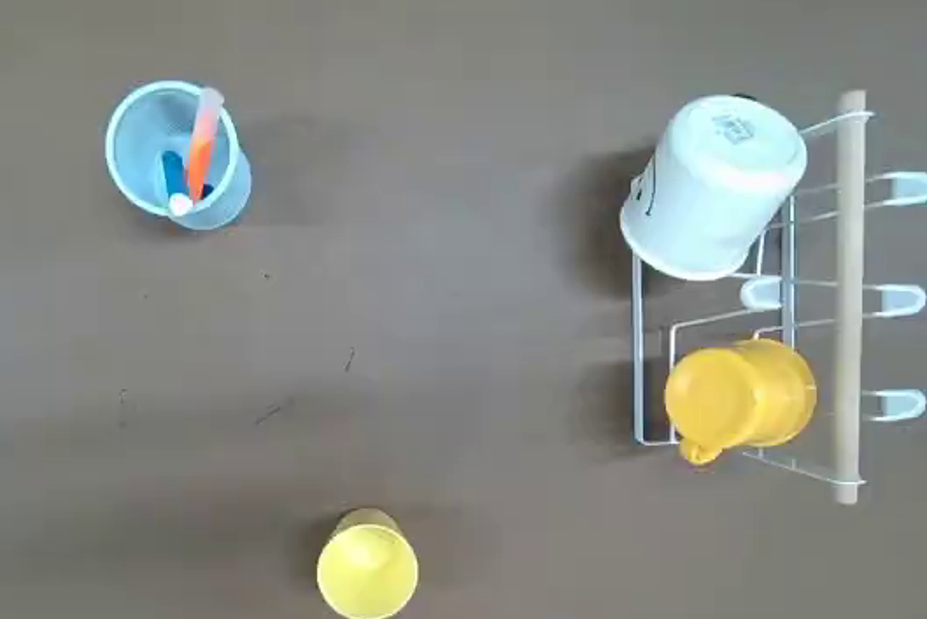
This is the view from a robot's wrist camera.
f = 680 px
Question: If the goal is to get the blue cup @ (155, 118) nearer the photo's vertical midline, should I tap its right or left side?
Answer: Left

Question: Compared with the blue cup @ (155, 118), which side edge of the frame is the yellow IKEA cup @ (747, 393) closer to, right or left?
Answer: Right

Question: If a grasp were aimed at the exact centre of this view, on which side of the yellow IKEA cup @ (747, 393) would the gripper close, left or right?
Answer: Left

